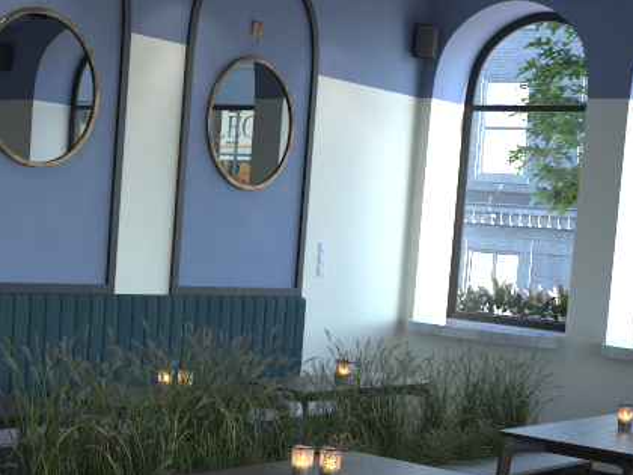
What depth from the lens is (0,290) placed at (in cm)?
722

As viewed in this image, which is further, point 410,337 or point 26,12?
point 410,337

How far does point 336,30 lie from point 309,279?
1.74 meters

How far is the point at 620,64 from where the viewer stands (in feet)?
30.6

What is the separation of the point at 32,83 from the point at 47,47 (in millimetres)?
226

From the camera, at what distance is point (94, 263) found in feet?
25.5

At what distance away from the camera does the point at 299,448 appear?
4567 mm

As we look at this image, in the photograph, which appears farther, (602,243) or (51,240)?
(602,243)

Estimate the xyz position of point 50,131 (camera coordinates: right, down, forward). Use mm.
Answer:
(-1471, -580, 7451)

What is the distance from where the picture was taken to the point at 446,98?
34.2 feet

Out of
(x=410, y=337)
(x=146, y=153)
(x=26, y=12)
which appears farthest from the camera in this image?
(x=410, y=337)

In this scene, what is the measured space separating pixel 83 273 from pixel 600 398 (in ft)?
12.4

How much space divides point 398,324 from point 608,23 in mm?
2717

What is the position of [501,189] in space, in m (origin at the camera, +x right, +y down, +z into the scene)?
(1.43, -0.37, 10.42)

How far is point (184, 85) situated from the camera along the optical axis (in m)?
8.27

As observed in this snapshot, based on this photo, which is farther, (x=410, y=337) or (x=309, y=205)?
(x=410, y=337)

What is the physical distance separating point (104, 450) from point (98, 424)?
121mm

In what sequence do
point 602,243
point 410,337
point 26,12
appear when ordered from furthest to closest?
point 410,337
point 602,243
point 26,12

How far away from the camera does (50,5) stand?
24.3 ft

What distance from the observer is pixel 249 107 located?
8.75 meters

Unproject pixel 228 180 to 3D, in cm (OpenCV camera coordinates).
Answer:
(-57, -36, 862)

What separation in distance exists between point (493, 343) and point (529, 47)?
7.54ft

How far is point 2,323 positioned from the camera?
23.5 feet
